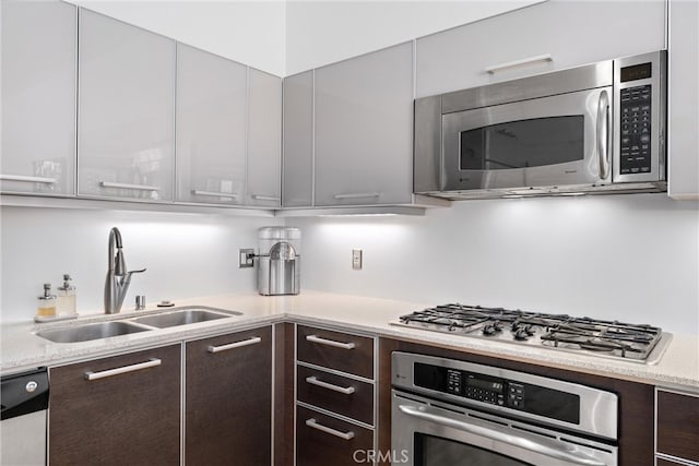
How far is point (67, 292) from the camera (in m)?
1.966
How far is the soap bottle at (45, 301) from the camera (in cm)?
191.9
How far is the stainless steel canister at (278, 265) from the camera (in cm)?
268.2
